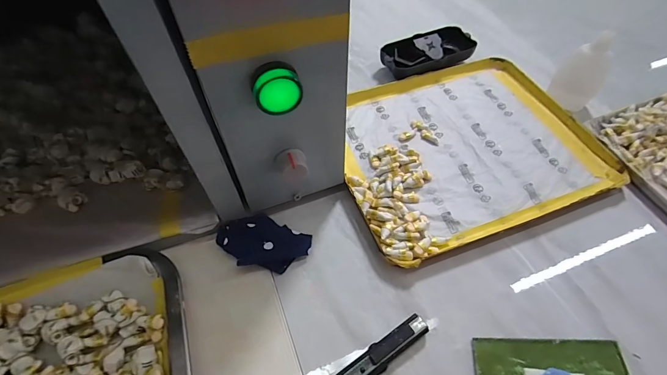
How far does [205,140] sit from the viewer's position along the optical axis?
220 mm

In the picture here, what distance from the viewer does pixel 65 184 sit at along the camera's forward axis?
30.2cm

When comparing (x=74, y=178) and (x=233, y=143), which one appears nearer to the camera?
(x=233, y=143)

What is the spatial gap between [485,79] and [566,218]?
188mm

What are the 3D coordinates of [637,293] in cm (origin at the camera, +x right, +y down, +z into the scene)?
(23.1, 8.1, 26.5)

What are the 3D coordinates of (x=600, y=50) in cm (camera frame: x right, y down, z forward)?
(25.3, -13.0, 33.1)

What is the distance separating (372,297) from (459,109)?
0.753ft

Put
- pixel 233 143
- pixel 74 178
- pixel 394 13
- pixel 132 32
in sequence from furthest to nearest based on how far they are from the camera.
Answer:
pixel 394 13 > pixel 74 178 > pixel 233 143 > pixel 132 32

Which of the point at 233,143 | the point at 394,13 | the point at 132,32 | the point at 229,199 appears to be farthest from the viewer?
the point at 394,13

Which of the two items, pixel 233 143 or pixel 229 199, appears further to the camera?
pixel 229 199

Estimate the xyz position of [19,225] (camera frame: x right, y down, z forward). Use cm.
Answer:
(-26.1, 3.2, 29.0)

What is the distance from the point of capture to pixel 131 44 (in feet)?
0.525

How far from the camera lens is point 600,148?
13.21 inches

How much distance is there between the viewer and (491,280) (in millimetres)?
277

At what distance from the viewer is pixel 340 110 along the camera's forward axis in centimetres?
24.5

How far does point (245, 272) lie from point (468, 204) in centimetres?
20.3

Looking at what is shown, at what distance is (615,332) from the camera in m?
0.253

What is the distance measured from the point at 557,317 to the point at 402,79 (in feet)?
0.895

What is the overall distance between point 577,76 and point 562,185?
12.7cm

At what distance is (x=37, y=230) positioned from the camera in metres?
0.287

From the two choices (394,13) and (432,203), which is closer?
(432,203)

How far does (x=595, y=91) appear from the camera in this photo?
360 millimetres

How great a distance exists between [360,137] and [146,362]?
10.24 inches
